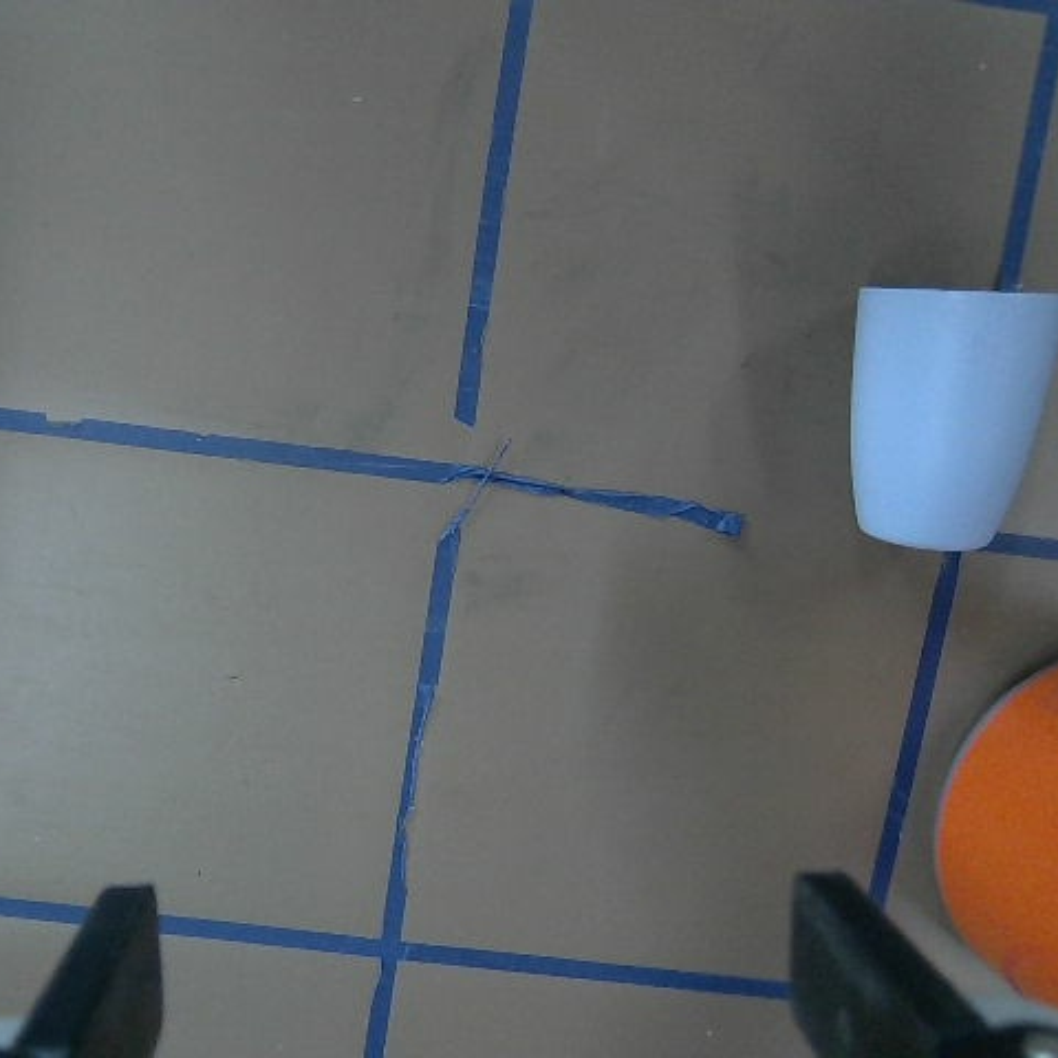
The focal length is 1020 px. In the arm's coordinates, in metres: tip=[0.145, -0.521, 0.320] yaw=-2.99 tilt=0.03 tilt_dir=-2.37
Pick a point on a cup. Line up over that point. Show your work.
Cup: pixel (953, 364)
Where the gripper would land: (407, 596)
Gap right in the picture ~ 0.216 m
Gap up in the picture ~ 0.097 m
Picture right, in the arm's axes = (cos(yaw), sin(yaw)) = (cos(-2.99), sin(-2.99)) = (-0.989, -0.151)
Picture up, in the arm's axes = (-sin(yaw), cos(yaw)) = (0.151, -0.989)
Move = gap right * picture right + gap up * picture up = 0.216 * (-0.989, -0.151) + 0.097 * (0.151, -0.989) = (-0.199, -0.129) m
Goal = tip + move = (0.145, -0.521) + (-0.199, -0.129) = (-0.054, -0.650) m
Length of the move = sqrt((-0.199)**2 + (-0.129)**2) = 0.237 m
Lined up to begin with (within 0.02 m)? 0.237 >= 0.02, so no
